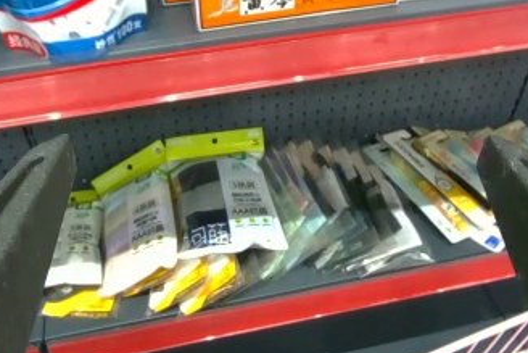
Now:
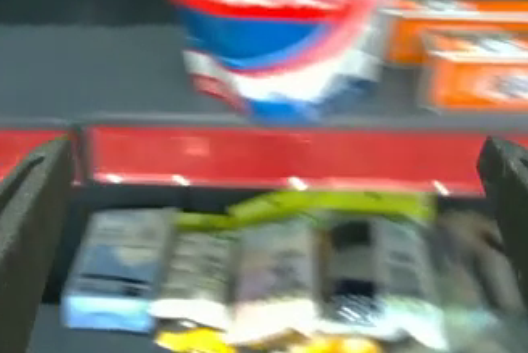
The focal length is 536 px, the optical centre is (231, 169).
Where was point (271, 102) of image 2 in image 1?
[64, 42]
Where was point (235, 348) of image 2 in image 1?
[113, 299]
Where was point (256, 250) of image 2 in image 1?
[118, 209]
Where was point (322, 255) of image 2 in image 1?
[174, 197]
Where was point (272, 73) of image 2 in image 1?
[57, 15]
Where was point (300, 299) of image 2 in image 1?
[163, 239]
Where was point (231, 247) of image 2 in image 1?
[96, 214]
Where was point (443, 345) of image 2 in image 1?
[287, 247]
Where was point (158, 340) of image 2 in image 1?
[44, 311]
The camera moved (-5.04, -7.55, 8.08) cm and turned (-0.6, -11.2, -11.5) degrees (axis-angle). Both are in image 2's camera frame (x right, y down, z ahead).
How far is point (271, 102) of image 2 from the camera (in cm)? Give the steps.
In image 1: (64, 42)
Lens distortion: small
Without the rotation = (64, 42) rotated by (0.6, 11.2, 11.5) degrees = (201, 21)
Shift in y = 21 − 102 = -81 px
Pixels from centre = 21 − 169 = -148 px
Depth = (focal length × move down − pixels from centre × move ahead) ÷ shift = (536 × (-7.55) − (-148) × 8.08) ÷ (-81) = (-4046.8 − (-1195.84)) ÷ (-81) = -2850.96 ÷ (-81) = 35.2 cm
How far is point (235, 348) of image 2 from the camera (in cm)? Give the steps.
In image 1: (113, 299)
Lens distortion: small
Without the rotation = (113, 299) rotated by (0.6, 11.2, 11.5) degrees = (197, 275)
Shift in y = 275 − 348 = -73 px
Pixels from centre = 275 − 169 = 106 px
Depth = (focal length × move down − pixels from centre × move ahead) ÷ shift = (536 × (-7.55) − 106 × 8.08) ÷ (-73) = (-4046.8 − 856.48) ÷ (-73) = -4903.28 ÷ (-73) = 67.2 cm
